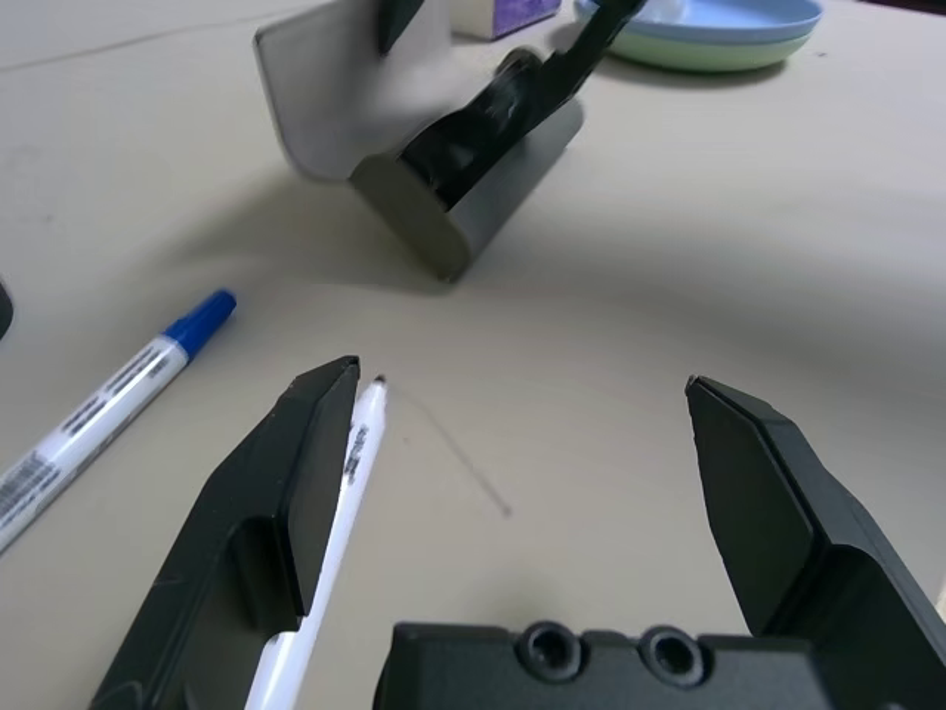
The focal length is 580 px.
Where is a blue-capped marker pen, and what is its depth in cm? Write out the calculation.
Location: (70, 447)
Opposite edges: (90, 397), (121, 428)
Apparent size = √((121 - 90)² + (428 - 397)²) = 44 px
Physical size ≈ 1.4 cm
Depth = focal length · physical size / apparent size = 580 · 1.4 / 44 = 18.5 cm
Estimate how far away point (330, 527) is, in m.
0.10
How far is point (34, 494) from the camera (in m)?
0.17
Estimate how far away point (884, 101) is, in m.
0.40
